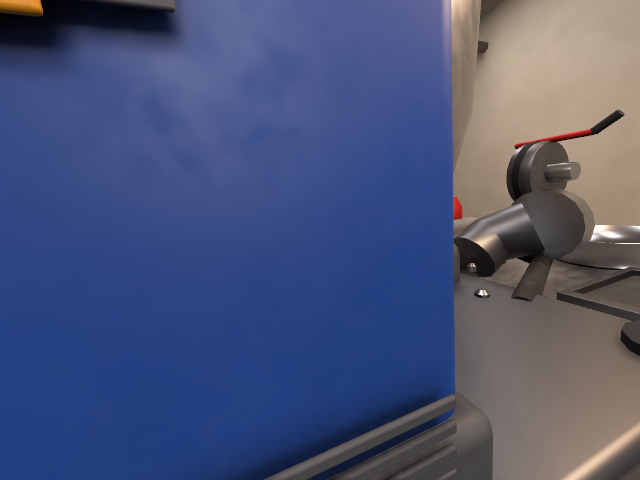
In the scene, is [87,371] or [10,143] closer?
[10,143]

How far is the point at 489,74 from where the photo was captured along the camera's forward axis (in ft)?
9.140

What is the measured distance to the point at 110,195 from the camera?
5.48 inches

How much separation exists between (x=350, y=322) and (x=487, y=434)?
0.624ft

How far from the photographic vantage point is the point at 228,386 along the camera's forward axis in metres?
0.175

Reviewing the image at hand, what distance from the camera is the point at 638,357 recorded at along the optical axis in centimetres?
42.4

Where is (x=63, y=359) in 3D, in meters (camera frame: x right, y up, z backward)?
(-0.137, -0.064, -0.141)

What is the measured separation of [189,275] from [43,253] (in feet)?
0.221

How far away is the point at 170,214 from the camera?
0.150 m

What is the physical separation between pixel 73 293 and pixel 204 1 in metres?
0.171

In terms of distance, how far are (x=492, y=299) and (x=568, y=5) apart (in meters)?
2.958

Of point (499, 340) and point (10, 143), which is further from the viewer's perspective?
point (499, 340)

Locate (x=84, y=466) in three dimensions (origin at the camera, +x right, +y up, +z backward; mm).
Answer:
(-135, -130, -151)

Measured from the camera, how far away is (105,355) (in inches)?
5.81

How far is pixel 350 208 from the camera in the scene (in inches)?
7.48

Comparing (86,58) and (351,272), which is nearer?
(86,58)

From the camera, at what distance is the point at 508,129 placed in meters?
2.693

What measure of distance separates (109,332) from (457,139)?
747 millimetres

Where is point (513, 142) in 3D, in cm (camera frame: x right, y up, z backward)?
(195.8, 98.7, -266.7)

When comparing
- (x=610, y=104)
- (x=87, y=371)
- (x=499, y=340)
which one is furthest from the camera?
(x=610, y=104)

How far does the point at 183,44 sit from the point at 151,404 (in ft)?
0.681

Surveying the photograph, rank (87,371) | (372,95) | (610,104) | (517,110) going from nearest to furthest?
(87,371) < (372,95) < (610,104) < (517,110)

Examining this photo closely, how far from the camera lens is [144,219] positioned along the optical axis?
146mm
